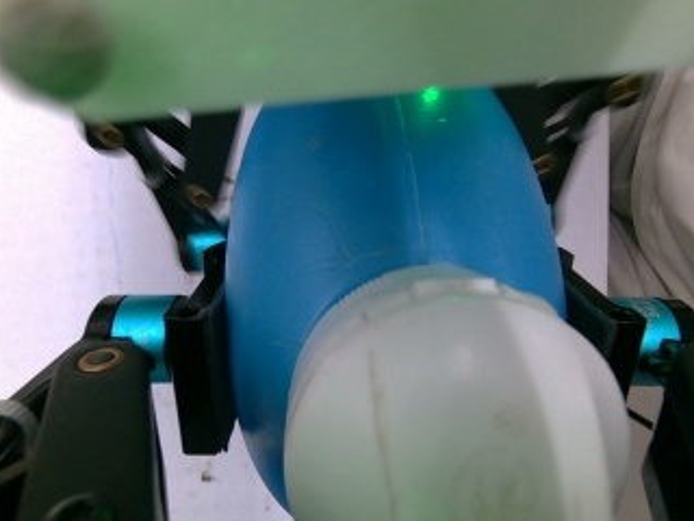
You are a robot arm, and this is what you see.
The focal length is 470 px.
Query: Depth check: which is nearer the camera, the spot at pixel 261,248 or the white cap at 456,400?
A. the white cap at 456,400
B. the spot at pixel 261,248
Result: A
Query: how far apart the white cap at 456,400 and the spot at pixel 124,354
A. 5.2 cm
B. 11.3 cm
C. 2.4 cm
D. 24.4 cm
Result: A
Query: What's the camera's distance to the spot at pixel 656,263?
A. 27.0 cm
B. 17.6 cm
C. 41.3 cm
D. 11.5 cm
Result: C
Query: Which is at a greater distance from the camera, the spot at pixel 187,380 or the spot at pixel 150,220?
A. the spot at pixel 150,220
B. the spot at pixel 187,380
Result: A
